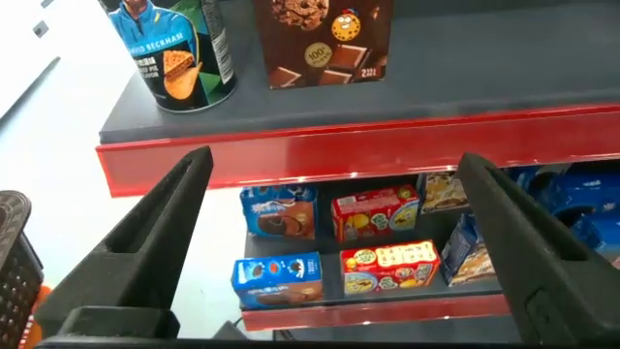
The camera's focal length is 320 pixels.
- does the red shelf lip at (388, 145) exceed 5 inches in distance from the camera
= Yes
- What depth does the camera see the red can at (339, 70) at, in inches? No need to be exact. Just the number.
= Red can not found
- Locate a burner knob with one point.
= No burner knob in view
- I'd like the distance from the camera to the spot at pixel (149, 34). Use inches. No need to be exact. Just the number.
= 7
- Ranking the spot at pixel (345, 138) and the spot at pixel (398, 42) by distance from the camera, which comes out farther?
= spot at pixel (398, 42)
